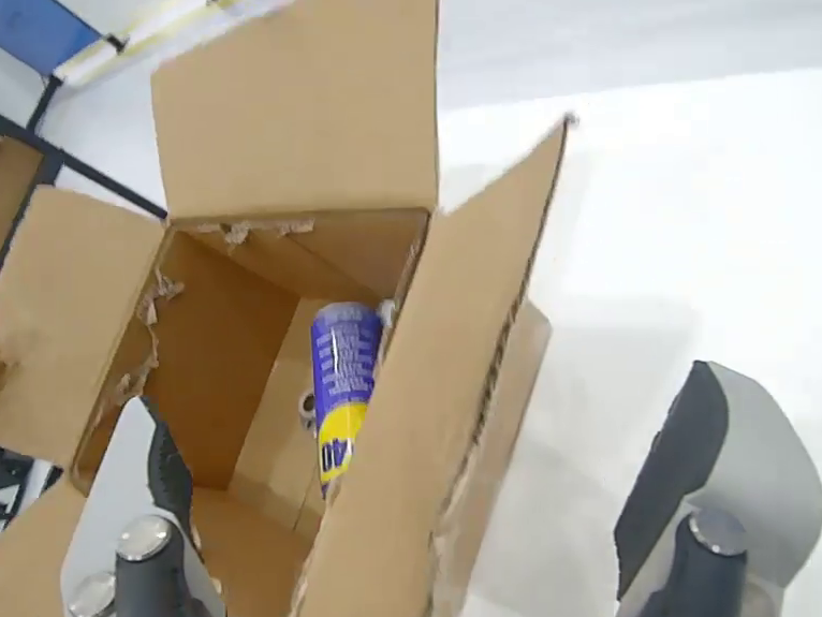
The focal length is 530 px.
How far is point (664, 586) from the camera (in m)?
0.070
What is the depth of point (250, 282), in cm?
50.3
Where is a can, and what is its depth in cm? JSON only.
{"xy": [346, 391], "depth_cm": 40.4}
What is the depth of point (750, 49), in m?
1.045
